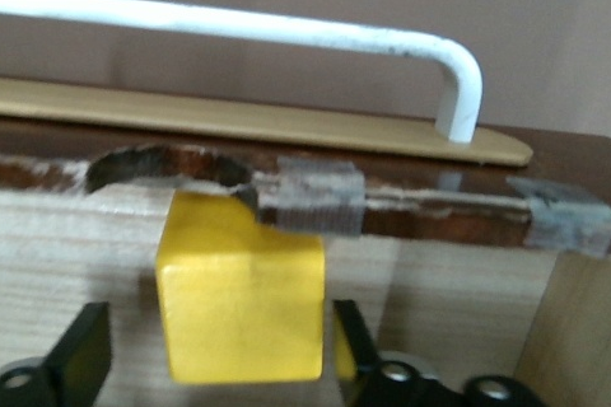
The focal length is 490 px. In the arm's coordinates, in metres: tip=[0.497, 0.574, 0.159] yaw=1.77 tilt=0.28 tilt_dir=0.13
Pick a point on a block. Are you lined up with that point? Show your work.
Block: pixel (242, 295)
Where the gripper would land: (221, 318)
Gap right in the image ≈ 0.008 m
Gap up in the image ≈ 0.021 m
Image right, in the arm's axes = (cos(yaw), sin(yaw)) = (cos(1.77), sin(1.77)) = (-0.198, 0.980)
Image up, in the arm's axes = (-sin(yaw), cos(yaw)) = (-0.980, -0.198)
Move = gap right × image right + gap up × image up = 0.008 × (-0.198, 0.980) + 0.021 × (-0.980, -0.198) = (-0.022, 0.004) m
Target = tip + move = (0.497, 0.574) + (-0.022, 0.004) = (0.475, 0.578) m
Length of the move = √((-0.022)² + 0.004²) = 0.022 m
Lined up (within 0.02 m)? 0.022 ≥ 0.02, so no
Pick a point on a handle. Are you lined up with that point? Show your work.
Handle: pixel (201, 24)
Where the gripper would land: (221, 318)
Gap right in the image ≈ -0.001 m
Gap up in the image ≈ 0.096 m
Image right, in the arm's axes = (cos(yaw), sin(yaw)) = (cos(1.77), sin(1.77)) = (-0.198, 0.980)
Image up, in the arm's axes = (-sin(yaw), cos(yaw)) = (-0.980, -0.198)
Move = gap right × image right + gap up × image up = -0.001 × (-0.198, 0.980) + 0.096 × (-0.980, -0.198) = (-0.094, -0.020) m
Target = tip + move = (0.497, 0.574) + (-0.094, -0.020) = (0.403, 0.554) m
Length of the move = √((-0.094)² + (-0.020)²) = 0.096 m
Lined up (within 0.02 m)? 0.096 ≥ 0.02, so no
